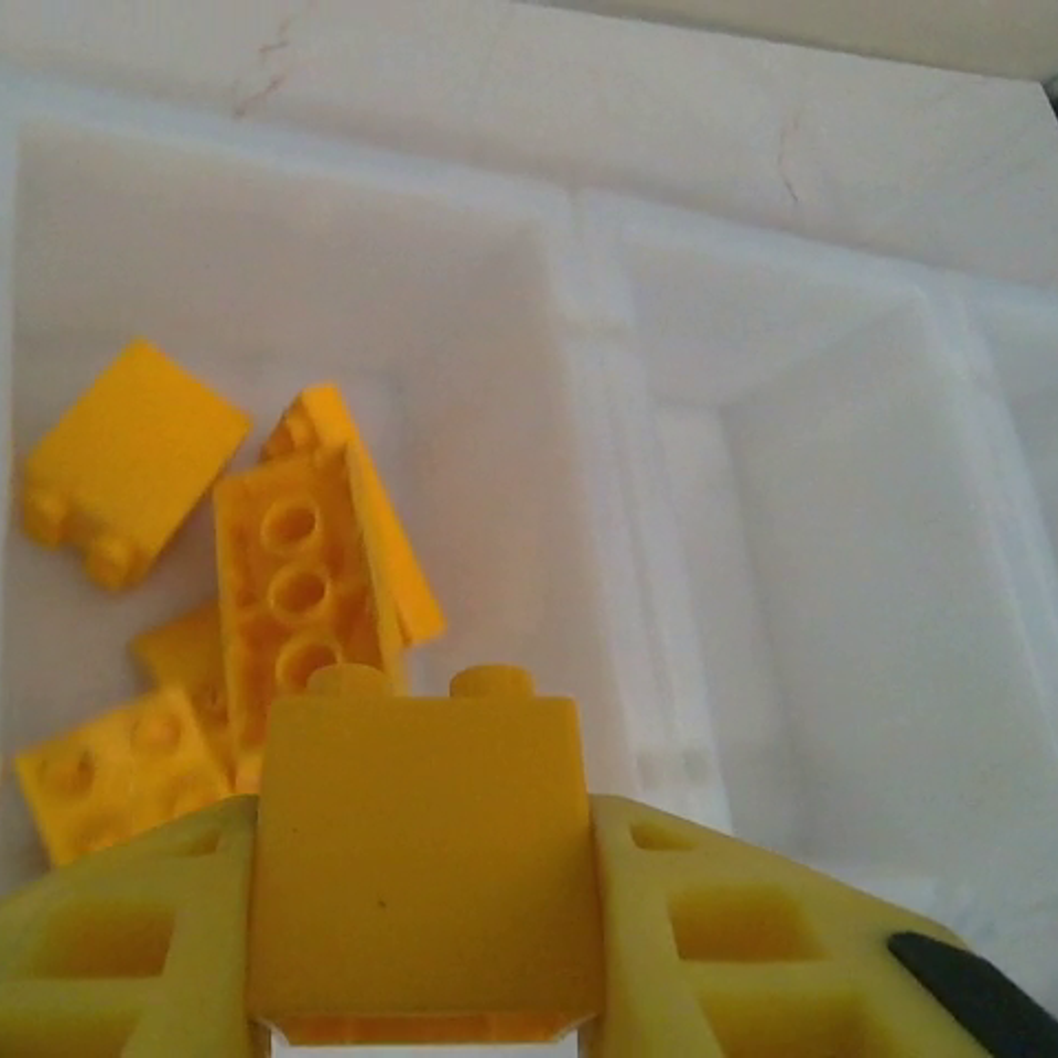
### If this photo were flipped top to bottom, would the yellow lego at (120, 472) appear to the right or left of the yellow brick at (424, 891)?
left

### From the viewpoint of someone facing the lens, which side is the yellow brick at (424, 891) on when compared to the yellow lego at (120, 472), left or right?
left

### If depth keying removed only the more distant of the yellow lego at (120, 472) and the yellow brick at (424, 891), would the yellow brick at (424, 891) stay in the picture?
yes

